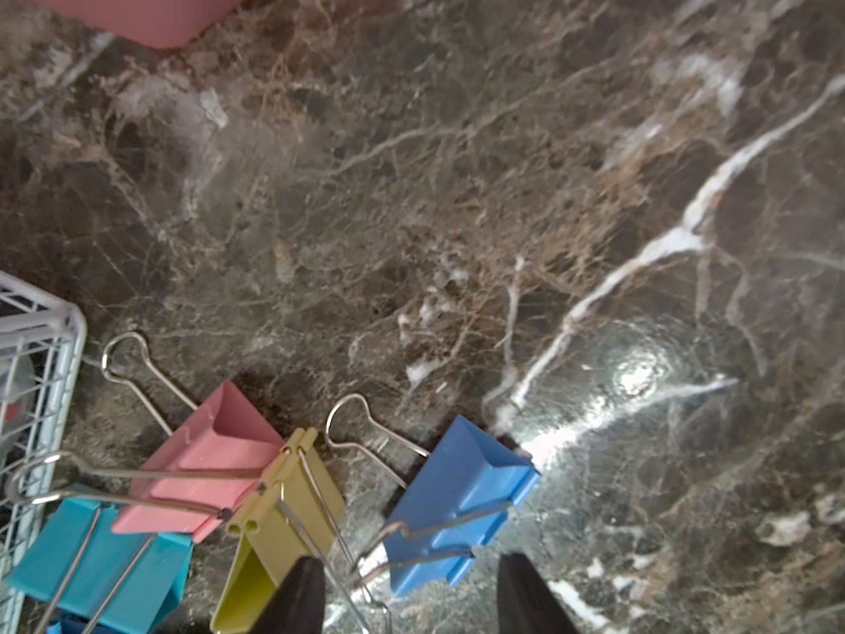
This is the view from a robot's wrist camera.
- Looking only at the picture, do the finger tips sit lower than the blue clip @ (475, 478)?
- Yes.
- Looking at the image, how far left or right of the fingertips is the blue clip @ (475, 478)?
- 20 millimeters to the right.
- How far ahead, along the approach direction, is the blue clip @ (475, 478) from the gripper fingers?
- Approx. 33 millimeters.
